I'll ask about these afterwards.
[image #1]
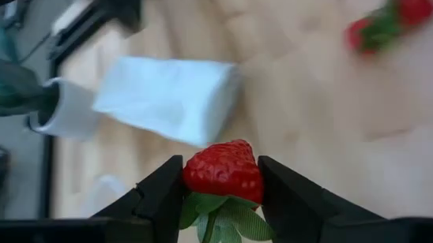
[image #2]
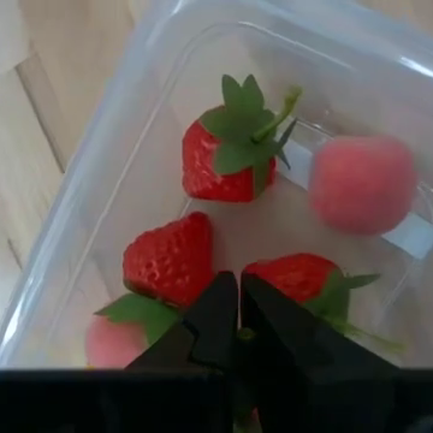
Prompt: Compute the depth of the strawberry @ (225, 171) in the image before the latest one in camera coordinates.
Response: Maybe 9.0 centimetres.

